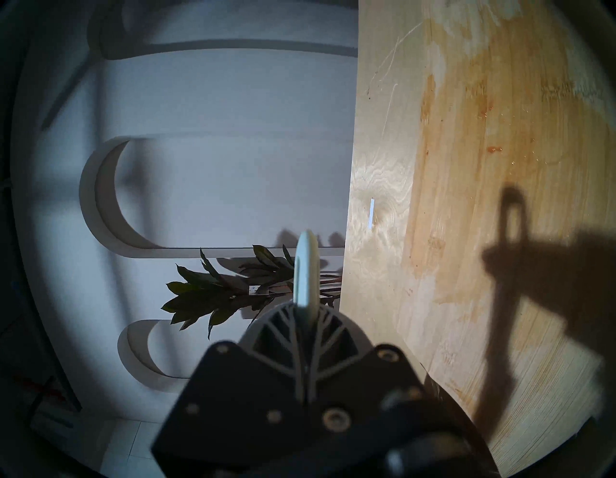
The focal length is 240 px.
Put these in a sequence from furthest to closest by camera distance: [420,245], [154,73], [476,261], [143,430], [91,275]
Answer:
1. [143,430]
2. [91,275]
3. [154,73]
4. [420,245]
5. [476,261]

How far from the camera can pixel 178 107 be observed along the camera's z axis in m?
1.272

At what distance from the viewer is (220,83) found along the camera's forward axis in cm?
126.8

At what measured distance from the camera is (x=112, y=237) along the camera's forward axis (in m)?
1.554

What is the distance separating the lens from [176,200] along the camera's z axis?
63.14 inches

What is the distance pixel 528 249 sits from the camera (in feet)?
0.336

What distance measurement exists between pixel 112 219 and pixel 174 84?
3.515 feet

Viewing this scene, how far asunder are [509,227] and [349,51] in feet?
6.125

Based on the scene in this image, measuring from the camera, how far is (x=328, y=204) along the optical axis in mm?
1749

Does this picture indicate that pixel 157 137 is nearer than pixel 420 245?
No

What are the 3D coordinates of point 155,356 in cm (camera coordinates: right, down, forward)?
(-134.9, 106.0, 191.6)

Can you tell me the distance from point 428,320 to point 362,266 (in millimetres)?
186

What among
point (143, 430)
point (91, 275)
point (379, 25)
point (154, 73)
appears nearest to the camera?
point (379, 25)

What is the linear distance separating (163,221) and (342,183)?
134.0 centimetres

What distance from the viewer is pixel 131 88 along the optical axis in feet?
3.912

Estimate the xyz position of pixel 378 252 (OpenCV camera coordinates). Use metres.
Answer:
(0.101, 0.019, 0.317)

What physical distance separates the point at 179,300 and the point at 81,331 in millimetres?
1239

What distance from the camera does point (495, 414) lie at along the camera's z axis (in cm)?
11.0

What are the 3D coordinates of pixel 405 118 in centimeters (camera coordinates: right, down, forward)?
(11.0, -13.1, 24.2)

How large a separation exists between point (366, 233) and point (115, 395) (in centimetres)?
277.4

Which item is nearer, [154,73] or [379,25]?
[379,25]

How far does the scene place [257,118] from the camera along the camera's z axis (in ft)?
4.444

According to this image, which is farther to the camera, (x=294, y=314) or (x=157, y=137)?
(x=157, y=137)
